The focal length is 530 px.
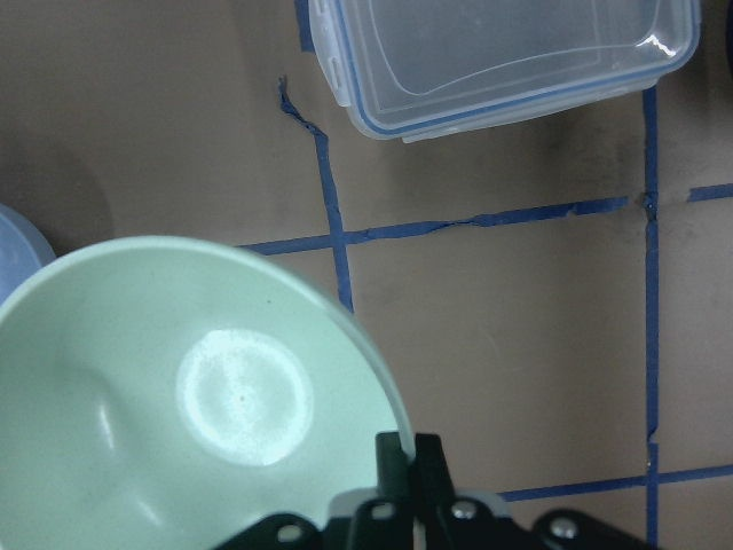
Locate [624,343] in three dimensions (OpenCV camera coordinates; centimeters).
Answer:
(19.9, 5.7, 41.9)

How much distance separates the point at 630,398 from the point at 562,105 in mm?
251

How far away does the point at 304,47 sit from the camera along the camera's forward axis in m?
0.371

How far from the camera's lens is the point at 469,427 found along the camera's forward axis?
0.435 meters

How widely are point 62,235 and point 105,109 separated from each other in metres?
0.101

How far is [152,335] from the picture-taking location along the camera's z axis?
7.00 inches

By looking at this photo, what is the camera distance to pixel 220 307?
0.175m

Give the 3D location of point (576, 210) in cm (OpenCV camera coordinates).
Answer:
(15.2, -4.6, 39.6)

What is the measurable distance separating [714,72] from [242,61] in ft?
1.102

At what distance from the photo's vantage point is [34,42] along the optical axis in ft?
1.209

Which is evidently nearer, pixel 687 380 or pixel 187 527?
pixel 187 527

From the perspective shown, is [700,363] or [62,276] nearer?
[62,276]

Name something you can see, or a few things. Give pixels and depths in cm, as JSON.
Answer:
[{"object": "bowl", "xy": [196, 391], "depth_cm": 19.1}]

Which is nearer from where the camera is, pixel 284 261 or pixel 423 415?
pixel 284 261

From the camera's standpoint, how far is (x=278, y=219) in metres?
0.397

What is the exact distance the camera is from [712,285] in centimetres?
41.0

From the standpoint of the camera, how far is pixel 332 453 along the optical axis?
0.601 feet

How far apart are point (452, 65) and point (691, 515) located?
42.8cm
